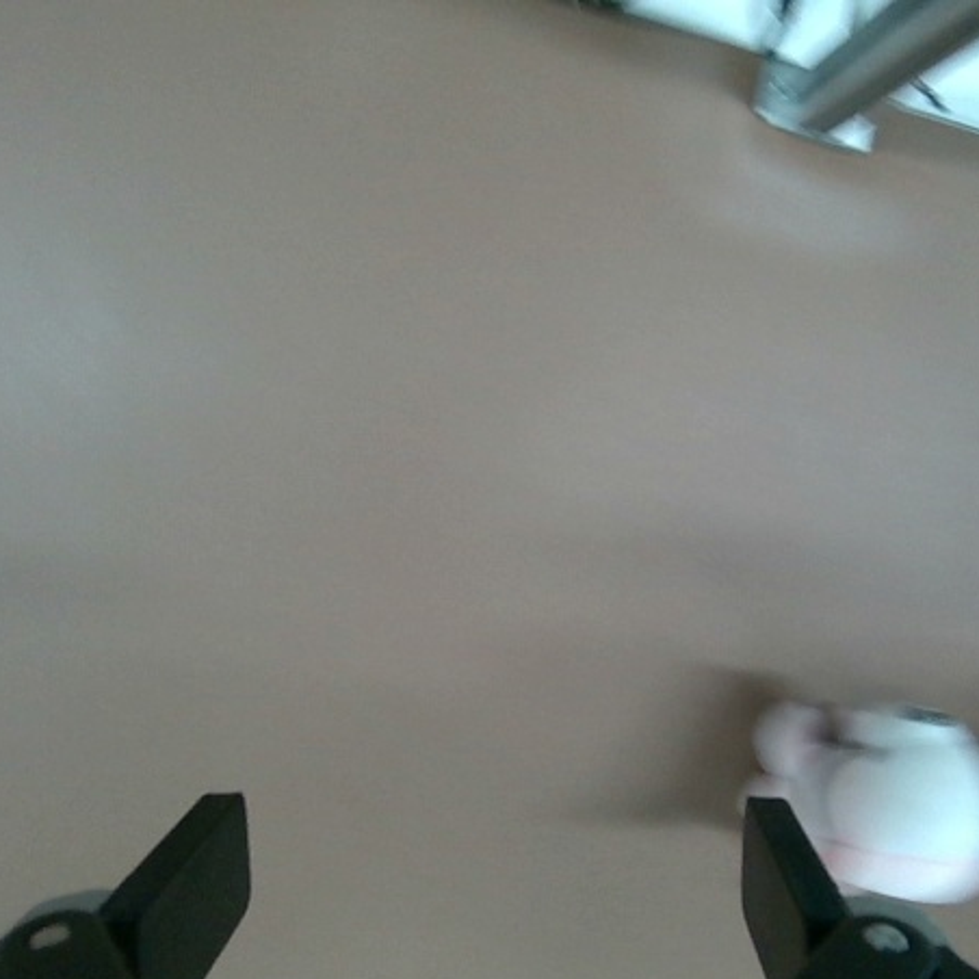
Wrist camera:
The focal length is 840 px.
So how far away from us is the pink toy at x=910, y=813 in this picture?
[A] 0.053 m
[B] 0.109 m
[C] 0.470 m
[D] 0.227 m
[C]
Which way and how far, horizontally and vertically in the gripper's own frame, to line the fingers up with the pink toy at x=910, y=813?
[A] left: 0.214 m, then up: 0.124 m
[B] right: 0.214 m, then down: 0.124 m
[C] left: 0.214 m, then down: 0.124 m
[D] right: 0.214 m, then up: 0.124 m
[B]
